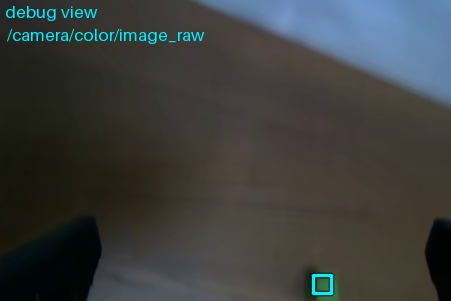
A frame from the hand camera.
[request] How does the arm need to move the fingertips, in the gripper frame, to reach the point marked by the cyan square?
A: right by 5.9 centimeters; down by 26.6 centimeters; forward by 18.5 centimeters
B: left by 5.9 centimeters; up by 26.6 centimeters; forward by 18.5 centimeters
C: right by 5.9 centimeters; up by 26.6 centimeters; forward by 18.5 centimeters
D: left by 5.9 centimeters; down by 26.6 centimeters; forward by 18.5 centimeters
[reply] A
